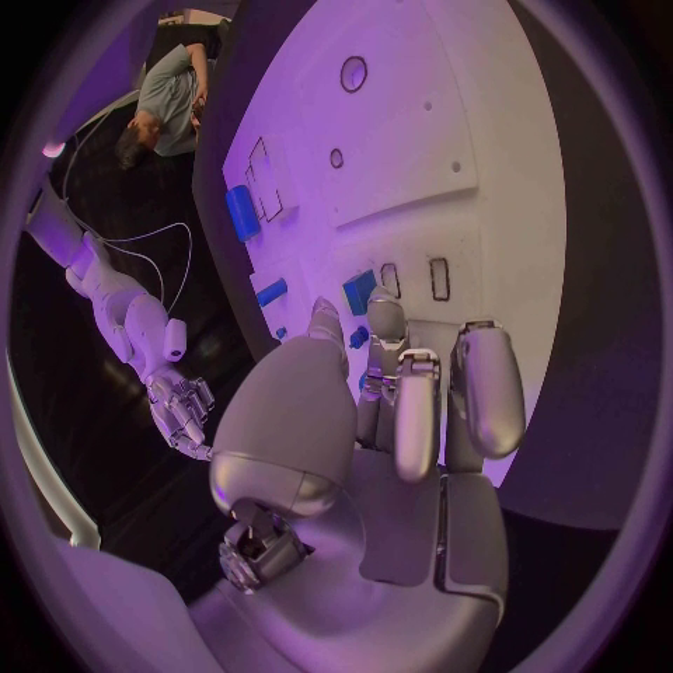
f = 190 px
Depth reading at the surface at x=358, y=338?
approximately 18 cm
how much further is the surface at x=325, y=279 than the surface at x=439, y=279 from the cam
approximately 8 cm
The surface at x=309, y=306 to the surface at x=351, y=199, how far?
approximately 13 cm
